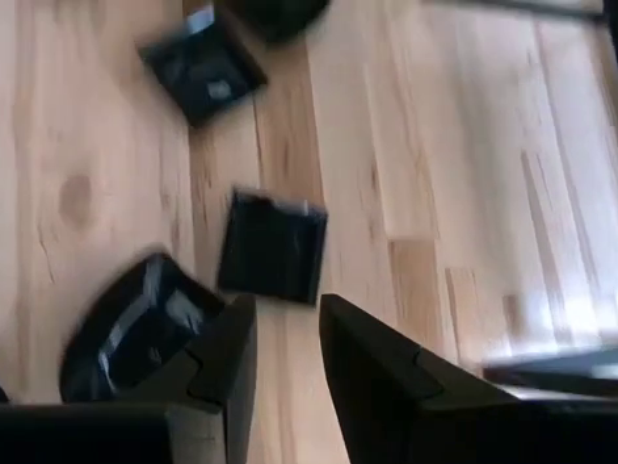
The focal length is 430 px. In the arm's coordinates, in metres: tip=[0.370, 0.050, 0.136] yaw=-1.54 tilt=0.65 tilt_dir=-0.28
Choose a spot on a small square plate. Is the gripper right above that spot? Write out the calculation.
Small square plate: at (273, 249)
Where the gripper would land: (215, 331)
Offset right in the picture ≈ 0.031 m
Offset up in the picture ≈ 0.047 m
Picture right, in the arm's axes = (cos(yaw), sin(yaw)) = (cos(-1.54), sin(-1.54)) = (0.031, -1.000)
Picture up, in the arm's axes = (-sin(yaw), cos(yaw)) = (1.000, 0.031)
Move = offset right · picture right + offset up · picture up = 0.031 · (0.031, -1.000) + 0.047 · (1.000, 0.031) = (0.048, -0.030) m
Goal = tip + move = (0.370, 0.050) + (0.048, -0.030) = (0.418, 0.020) m
Length of the move = √(0.048² + (-0.030)²) = 0.057 m
Lined up (within 0.02 m)? 0.057 ≥ 0.02, so no
